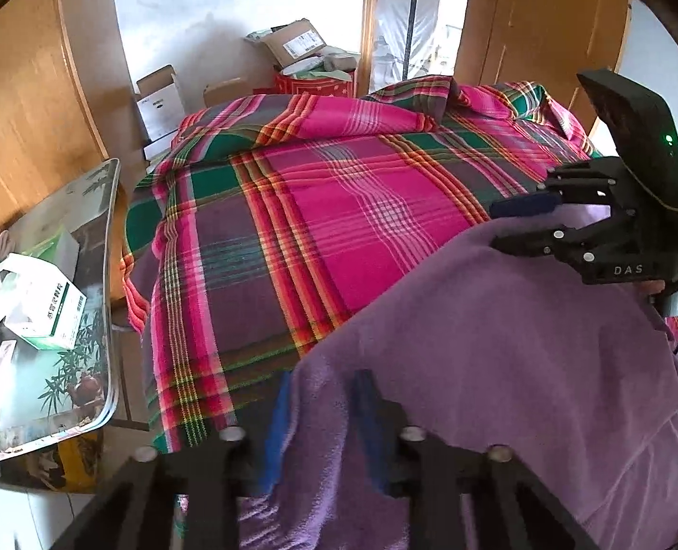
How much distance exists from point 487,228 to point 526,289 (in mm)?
50

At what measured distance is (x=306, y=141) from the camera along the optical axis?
253mm

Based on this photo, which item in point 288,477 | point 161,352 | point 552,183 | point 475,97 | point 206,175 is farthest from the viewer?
point 475,97

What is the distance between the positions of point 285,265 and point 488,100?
397mm

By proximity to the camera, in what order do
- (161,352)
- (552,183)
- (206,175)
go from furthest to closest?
(206,175) > (552,183) > (161,352)

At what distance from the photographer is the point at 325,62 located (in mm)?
850

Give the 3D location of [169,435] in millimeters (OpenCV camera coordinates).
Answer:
(-77, 72, 102)

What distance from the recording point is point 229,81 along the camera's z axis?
77.1 centimetres

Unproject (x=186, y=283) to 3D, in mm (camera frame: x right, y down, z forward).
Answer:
(-86, 3, 148)

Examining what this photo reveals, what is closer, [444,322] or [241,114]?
[444,322]

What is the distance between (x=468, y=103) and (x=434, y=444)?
0.40 m

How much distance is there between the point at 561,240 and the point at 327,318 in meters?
0.15

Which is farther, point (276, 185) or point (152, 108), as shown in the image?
point (152, 108)

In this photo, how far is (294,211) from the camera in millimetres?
188

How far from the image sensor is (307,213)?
0.19m

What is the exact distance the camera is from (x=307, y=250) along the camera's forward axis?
0.556 feet

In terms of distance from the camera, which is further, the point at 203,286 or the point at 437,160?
the point at 437,160

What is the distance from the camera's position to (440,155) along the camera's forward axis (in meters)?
0.26

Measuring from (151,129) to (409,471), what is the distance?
1184mm

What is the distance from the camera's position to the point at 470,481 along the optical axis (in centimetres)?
5.8

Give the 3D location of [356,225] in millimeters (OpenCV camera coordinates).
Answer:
(11, -32, 185)

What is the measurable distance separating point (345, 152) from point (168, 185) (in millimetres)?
157

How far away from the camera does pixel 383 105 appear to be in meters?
0.29
